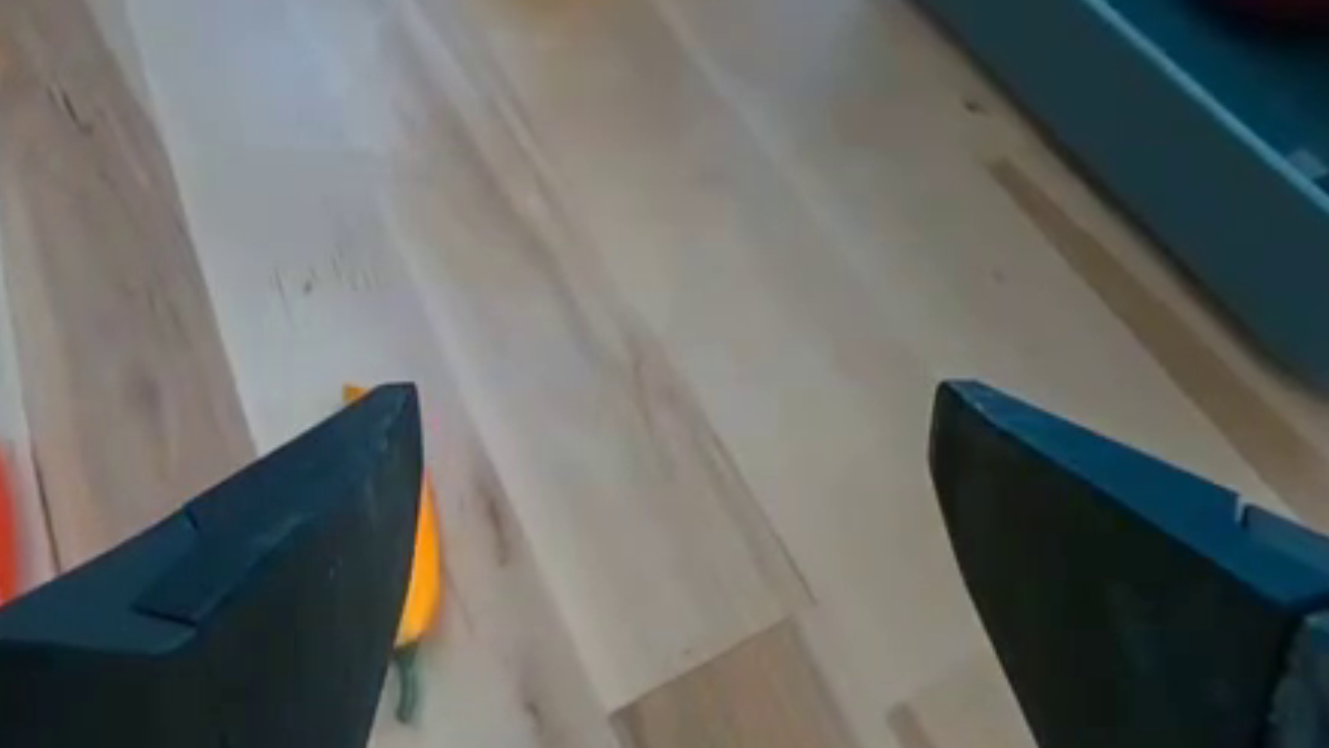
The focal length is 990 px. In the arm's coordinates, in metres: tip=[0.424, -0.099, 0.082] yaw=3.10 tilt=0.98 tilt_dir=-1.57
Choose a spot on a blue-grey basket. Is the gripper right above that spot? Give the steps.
Blue-grey basket: pixel (1070, 13)
Going straight down, the gripper lands at: (688, 635)
Error right in the picture ≈ 0.085 m
Error up in the picture ≈ 0.110 m
Picture right, in the arm's axes = (cos(yaw), sin(yaw)) = (cos(3.10), sin(3.10)) = (-0.999, 0.042)
Picture up, in the arm's axes = (-sin(yaw), cos(yaw)) = (-0.042, -0.999)
Move = error right * picture right + error up * picture up = 0.085 * (-0.999, 0.042) + 0.110 * (-0.042, -0.999) = (-0.090, -0.106) m
Goal = tip + move = (0.424, -0.099) + (-0.090, -0.106) = (0.334, -0.205) m
Length of the move = sqrt((-0.090)^2 + (-0.106)^2) = 0.139 m
Lined up (within 0.02 m)? 0.139 >= 0.02, so no
